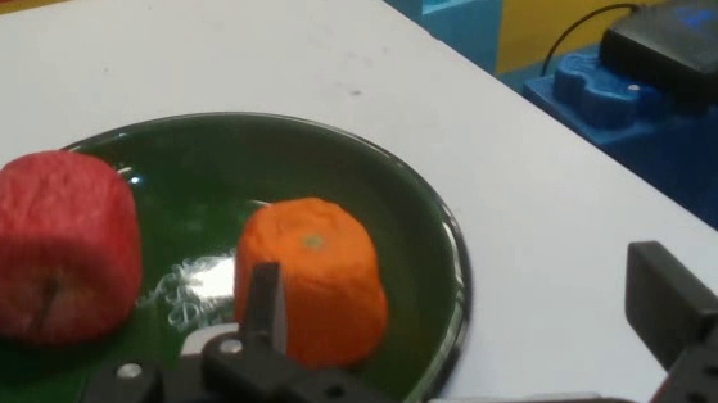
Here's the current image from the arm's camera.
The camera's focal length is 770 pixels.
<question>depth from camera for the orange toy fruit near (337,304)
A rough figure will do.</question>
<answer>292 mm.</answer>
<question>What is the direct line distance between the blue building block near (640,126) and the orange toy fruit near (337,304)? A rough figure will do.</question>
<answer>704 mm.</answer>
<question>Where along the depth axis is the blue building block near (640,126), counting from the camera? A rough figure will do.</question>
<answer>888 mm.</answer>
